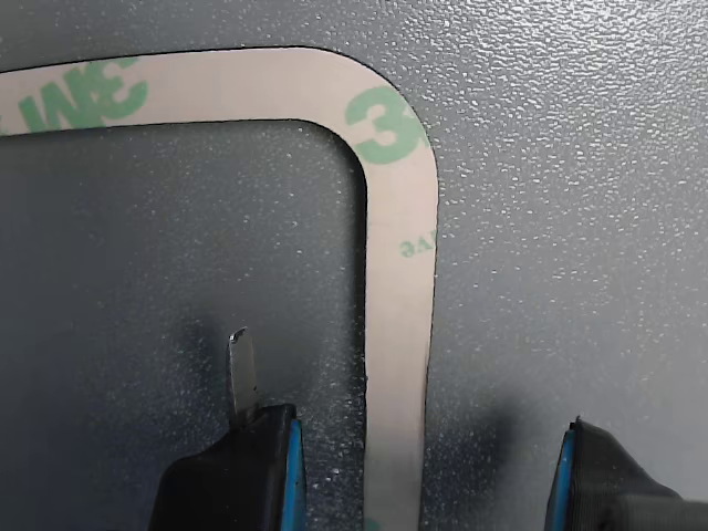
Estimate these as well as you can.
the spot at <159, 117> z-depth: 0.114 m
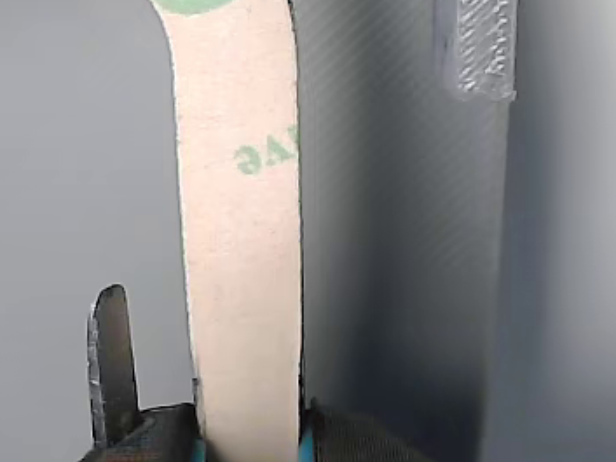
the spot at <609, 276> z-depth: 0.197 m
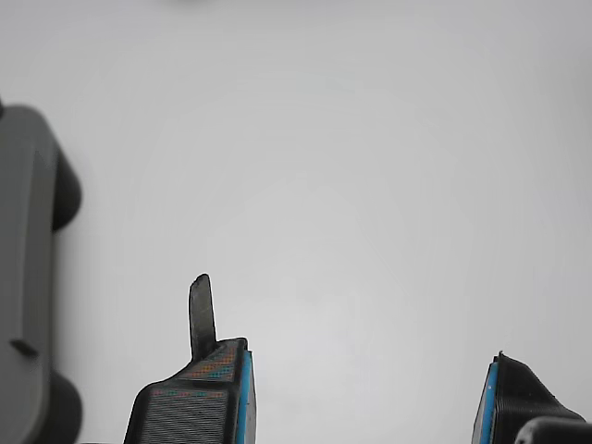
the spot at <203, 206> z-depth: 0.319 m
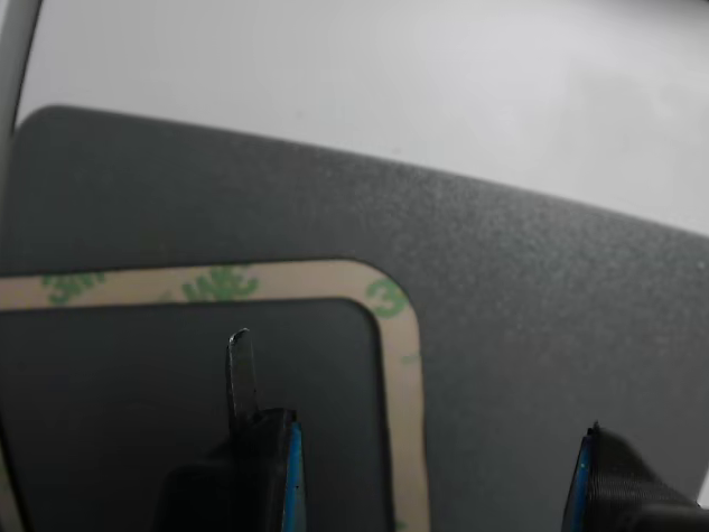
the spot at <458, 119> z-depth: 0.214 m
